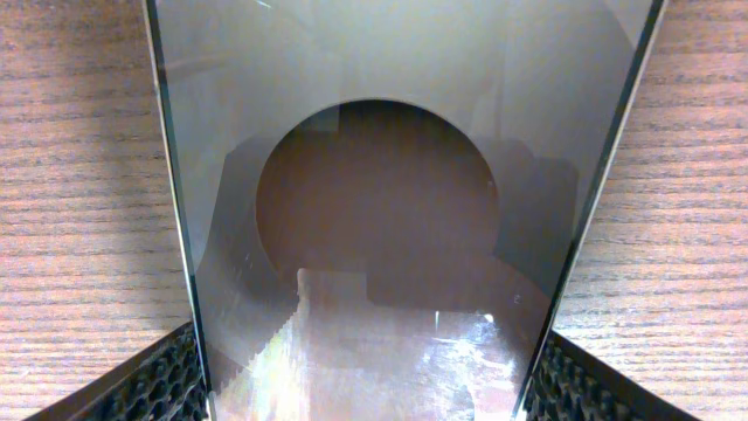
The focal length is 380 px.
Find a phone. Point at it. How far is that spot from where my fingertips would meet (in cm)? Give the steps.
Where the fingertips would meet: pixel (373, 345), depth ~ 9.5 cm
Phone: pixel (393, 129), depth ~ 7.0 cm
Forward = object depth - fingertip depth = 7.0 - 9.5 = -2.5 cm
Right of the fingertips ~ 0.4 cm
Down from the fingertips ~ -4.9 cm
Straight-line distance = sqrt(forward**2 + right**2 + down**2) = sqrt((-2.5)**2 + 0.4**2 + (-4.9)**2) = 5.5 cm
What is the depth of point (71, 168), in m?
0.077
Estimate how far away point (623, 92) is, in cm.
6.8
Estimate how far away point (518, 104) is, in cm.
6.8
